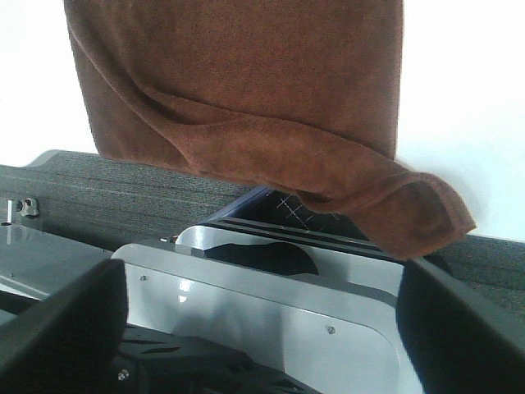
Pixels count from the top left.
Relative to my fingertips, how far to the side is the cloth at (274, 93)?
13 mm right.

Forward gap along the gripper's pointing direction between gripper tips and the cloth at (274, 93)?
213 mm.

